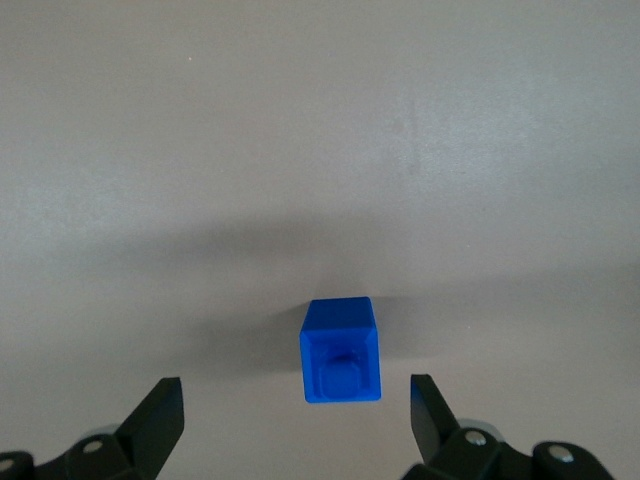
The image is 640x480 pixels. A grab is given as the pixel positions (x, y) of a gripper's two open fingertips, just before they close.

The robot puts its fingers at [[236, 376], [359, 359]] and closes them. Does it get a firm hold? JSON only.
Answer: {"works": false, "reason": "finger_hits_object"}

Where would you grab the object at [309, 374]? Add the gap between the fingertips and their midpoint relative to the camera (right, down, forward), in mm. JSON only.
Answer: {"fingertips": [[288, 352], [394, 347]], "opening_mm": 69, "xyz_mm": [11, 71, 251]}

